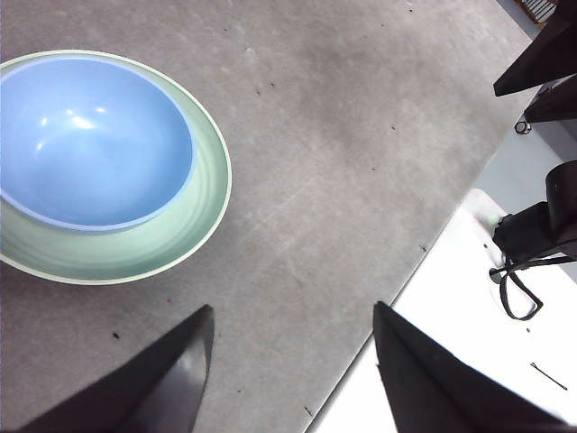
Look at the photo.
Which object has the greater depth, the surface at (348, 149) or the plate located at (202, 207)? the surface at (348, 149)
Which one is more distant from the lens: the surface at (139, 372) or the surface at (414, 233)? the surface at (414, 233)
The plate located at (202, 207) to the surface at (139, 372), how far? 0.245 m
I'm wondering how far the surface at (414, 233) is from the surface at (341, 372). 0.184 m
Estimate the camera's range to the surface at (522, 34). 0.824 m
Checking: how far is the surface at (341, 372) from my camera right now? 0.355 m
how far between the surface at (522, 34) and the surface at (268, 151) 0.699 m
